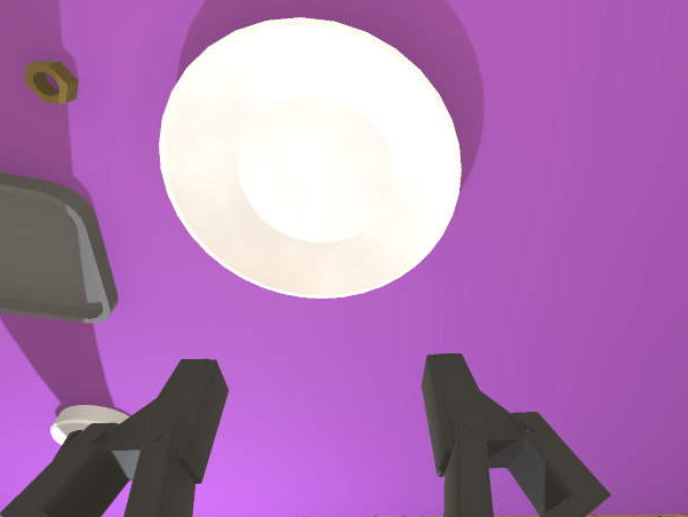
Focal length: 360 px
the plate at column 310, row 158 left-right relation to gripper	Left
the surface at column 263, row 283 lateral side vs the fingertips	Left
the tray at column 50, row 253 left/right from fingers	Left by 9 inches
